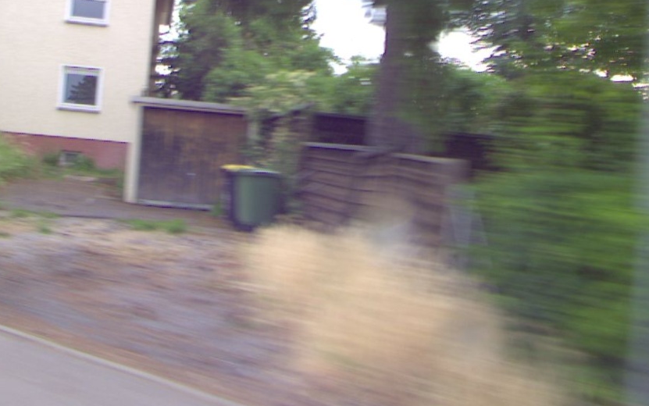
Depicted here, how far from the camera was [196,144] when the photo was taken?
16989 millimetres

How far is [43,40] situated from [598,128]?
1645cm

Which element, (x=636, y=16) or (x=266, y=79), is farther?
(x=266, y=79)

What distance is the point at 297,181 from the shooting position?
1347 cm

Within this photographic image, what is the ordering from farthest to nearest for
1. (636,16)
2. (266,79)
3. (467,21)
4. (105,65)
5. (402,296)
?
1. (105,65)
2. (266,79)
3. (636,16)
4. (467,21)
5. (402,296)

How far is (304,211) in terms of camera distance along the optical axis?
491 inches

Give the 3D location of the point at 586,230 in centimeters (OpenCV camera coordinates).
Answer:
(143, 14, 459)

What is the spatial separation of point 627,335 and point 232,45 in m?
18.0

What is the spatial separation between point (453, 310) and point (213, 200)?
12.3m

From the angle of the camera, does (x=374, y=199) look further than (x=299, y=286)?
Yes

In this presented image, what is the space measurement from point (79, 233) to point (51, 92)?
13944mm

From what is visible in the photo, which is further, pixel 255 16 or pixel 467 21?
pixel 255 16

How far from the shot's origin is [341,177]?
38.2 feet

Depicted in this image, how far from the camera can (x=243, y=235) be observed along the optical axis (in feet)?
41.0

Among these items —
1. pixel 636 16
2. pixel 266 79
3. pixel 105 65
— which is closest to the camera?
pixel 636 16

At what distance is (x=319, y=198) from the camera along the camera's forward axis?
1237cm

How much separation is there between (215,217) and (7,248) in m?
6.68

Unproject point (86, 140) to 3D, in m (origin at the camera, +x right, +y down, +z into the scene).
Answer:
(-7.63, -1.92, 23.83)

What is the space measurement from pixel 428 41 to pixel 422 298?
3295 mm

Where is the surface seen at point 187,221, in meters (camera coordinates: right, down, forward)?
(-2.47, 0.32, 13.62)

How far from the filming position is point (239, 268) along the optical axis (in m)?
8.91

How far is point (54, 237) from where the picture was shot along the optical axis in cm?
1055

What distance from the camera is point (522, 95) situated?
15495mm
